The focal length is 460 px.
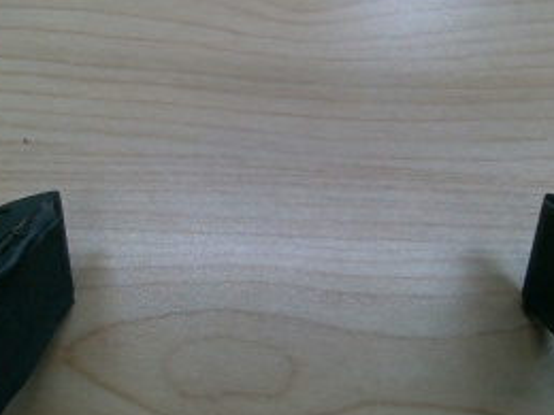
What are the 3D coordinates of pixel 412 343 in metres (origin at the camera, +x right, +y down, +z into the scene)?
(0.027, 0.028, 0.095)

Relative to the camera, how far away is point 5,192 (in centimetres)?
10.6

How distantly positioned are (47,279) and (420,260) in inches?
2.94

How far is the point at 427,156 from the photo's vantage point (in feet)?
0.369

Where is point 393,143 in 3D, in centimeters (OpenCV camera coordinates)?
(2.8, -1.6, 11.4)

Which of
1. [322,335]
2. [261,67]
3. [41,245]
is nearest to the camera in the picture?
[41,245]

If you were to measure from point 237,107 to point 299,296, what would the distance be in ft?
0.164

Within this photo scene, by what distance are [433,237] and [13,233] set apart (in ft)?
0.273

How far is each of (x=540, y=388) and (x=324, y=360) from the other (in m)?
0.042

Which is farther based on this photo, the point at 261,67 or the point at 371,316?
the point at 261,67

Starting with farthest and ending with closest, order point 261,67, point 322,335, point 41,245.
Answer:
point 261,67, point 322,335, point 41,245

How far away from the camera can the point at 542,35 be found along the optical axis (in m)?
0.129

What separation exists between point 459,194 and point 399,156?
0.016 m

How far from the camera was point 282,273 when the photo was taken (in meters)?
0.100

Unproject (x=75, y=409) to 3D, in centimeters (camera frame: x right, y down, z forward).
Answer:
(-3.9, 4.0, 8.8)

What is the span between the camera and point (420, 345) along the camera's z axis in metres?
0.095

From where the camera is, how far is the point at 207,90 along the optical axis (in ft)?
0.389

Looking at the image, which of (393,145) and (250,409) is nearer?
(250,409)

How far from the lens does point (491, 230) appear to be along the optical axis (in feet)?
0.347

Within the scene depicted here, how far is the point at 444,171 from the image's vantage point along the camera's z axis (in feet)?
0.365

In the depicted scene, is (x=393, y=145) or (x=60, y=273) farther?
(x=393, y=145)

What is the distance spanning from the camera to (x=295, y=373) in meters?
0.092

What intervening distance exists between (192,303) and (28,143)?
5.8cm
